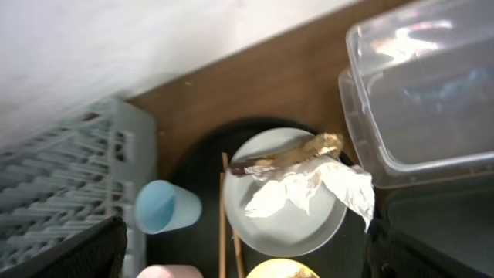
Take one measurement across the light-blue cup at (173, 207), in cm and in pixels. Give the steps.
Real size ≈ 10.2 cm
Edges: (135, 207), (201, 207)
Size in pixels = 201 − 135 = 66 px
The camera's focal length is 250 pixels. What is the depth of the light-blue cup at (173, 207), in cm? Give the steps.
Distance = focal length × real size ÷ size in pixels = 250 × 10.2 ÷ 66 = 38.6 cm
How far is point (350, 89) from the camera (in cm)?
39.4
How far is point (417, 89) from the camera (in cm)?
35.3
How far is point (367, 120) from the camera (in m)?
0.351
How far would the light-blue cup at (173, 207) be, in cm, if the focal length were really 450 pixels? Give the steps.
Distance = focal length × real size ÷ size in pixels = 450 × 10.2 ÷ 66 = 69.5 cm
